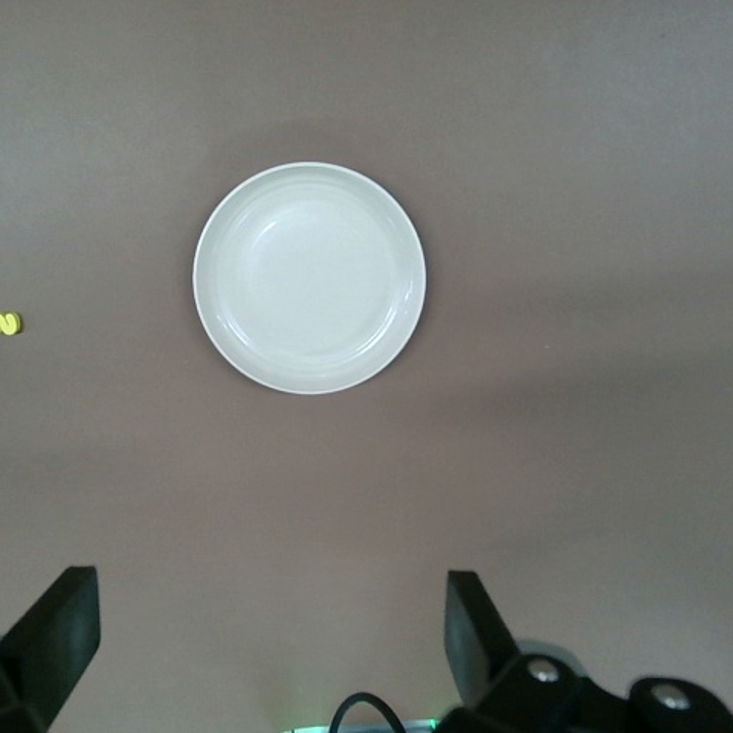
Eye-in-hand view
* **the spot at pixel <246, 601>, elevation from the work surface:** 0.0 cm
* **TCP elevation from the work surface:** 38.8 cm
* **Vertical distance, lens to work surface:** 53.0 cm
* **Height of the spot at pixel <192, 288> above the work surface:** 1.9 cm
